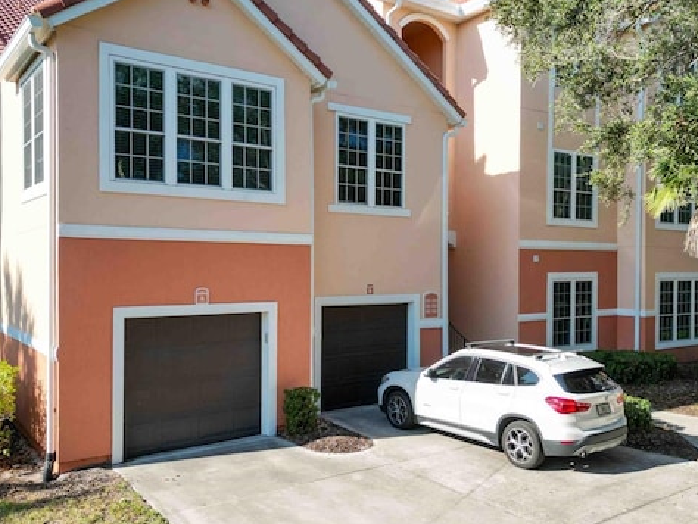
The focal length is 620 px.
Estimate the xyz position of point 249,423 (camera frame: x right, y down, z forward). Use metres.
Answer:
(-1.73, 2.81, 10.91)

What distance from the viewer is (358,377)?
13.2 m

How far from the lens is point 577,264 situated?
17360mm

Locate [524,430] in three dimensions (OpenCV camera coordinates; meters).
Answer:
(2.62, 2.51, 9.15)

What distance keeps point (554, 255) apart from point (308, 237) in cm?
844

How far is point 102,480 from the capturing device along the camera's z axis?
28.7ft

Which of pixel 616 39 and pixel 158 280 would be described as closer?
pixel 158 280

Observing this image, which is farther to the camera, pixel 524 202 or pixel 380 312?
pixel 524 202

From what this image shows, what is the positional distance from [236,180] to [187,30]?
248 cm

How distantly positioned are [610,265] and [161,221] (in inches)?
535

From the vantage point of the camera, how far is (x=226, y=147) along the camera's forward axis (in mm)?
10378

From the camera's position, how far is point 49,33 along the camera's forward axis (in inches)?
358

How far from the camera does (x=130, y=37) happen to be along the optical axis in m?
9.67

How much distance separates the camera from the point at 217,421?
10555mm

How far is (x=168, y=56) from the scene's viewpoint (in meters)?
9.94

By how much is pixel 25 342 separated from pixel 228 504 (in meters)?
4.95

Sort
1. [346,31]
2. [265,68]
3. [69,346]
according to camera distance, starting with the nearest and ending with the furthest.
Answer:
[69,346], [265,68], [346,31]

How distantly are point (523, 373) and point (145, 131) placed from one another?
22.5ft

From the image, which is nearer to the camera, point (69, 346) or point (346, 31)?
point (69, 346)

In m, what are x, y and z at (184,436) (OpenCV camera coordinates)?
(-2.67, 2.85, 10.24)

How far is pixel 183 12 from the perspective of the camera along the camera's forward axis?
33.2 ft

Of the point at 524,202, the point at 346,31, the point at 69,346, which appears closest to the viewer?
the point at 69,346

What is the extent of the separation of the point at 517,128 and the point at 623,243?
5.19 metres
